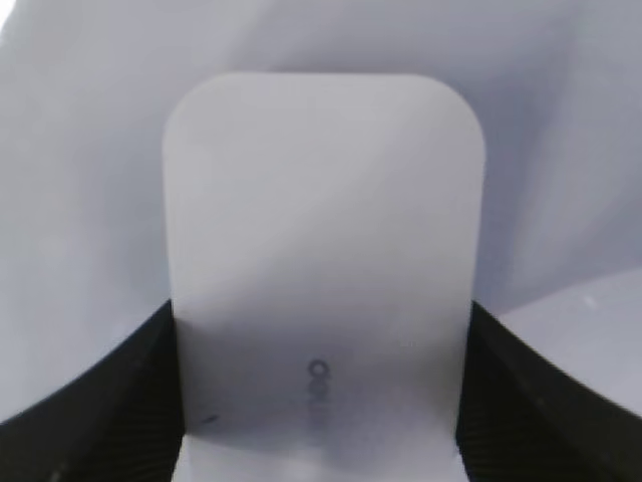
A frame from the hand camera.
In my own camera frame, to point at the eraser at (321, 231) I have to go up.
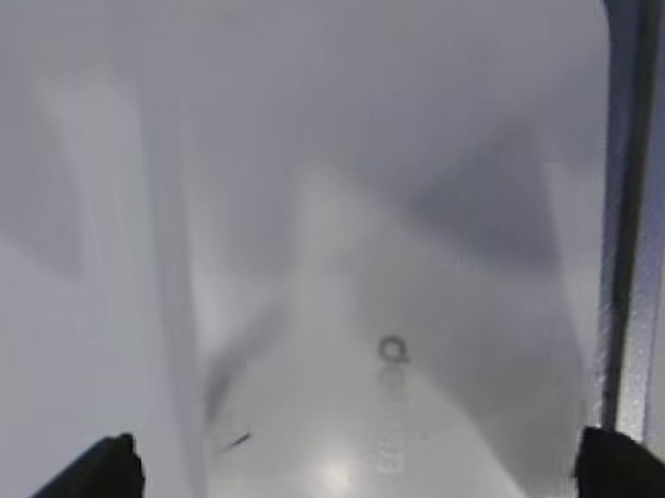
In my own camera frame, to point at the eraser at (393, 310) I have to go up.
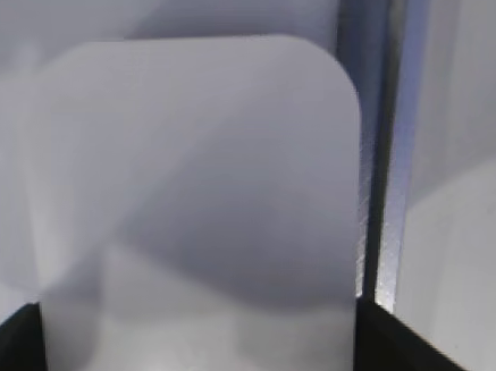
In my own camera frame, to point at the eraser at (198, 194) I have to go up.
